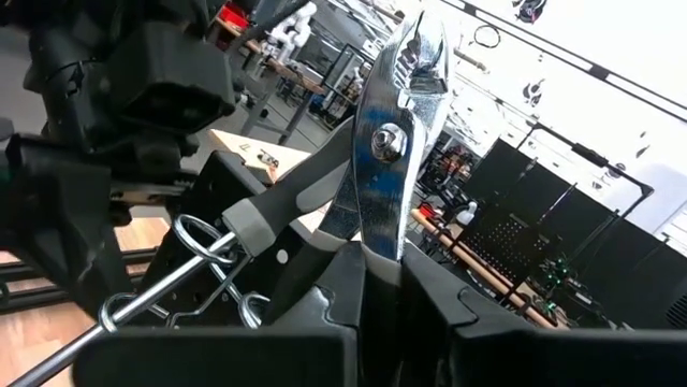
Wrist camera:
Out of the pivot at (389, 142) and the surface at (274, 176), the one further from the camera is the surface at (274, 176).
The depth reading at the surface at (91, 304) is 16 centimetres.
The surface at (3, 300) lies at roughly 44 centimetres from the camera.
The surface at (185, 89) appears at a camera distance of 18 centimetres.
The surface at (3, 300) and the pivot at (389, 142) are 58 centimetres apart.
